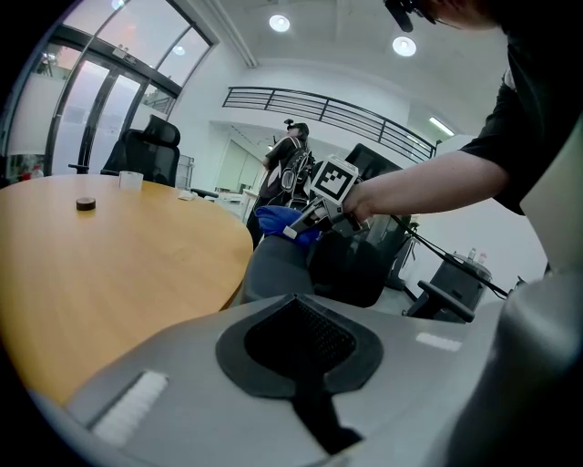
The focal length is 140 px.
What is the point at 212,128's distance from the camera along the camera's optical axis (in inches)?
129.80

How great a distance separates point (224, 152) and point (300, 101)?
118.18 inches

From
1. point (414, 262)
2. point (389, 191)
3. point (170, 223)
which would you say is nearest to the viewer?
point (389, 191)

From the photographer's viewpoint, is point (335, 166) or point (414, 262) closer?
point (335, 166)

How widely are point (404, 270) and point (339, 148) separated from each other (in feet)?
9.829

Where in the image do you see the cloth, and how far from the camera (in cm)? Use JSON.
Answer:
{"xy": [272, 220], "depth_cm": 30.4}

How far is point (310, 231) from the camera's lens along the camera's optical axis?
0.308 m

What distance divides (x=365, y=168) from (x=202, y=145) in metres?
4.692

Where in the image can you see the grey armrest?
(272, 267)

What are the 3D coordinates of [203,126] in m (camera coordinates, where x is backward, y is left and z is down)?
(-2.991, 2.606, -2.982)

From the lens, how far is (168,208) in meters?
0.362

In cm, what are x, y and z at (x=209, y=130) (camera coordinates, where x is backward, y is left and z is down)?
(-325.9, 254.2, -299.1)

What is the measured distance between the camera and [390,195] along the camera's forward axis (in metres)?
0.211

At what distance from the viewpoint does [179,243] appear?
0.230 metres

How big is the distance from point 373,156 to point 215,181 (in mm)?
5154

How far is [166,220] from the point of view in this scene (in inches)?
11.30

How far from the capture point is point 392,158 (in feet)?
8.511

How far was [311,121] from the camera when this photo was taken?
2.794 meters

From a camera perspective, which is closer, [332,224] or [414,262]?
[332,224]
